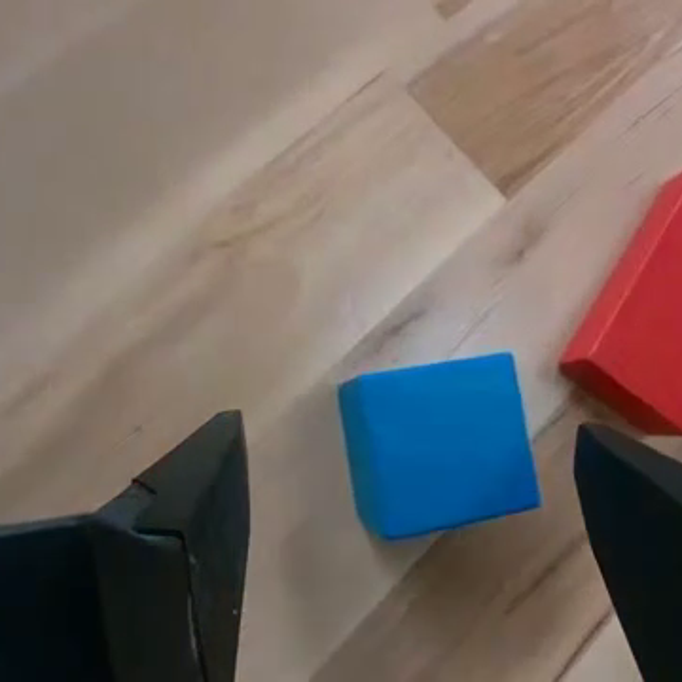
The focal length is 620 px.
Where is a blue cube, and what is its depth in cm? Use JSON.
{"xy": [438, 442], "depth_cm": 10.9}
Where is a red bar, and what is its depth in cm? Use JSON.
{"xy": [679, 294], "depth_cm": 13.9}
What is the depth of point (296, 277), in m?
0.137
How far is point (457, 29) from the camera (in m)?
0.153
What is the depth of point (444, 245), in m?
0.145
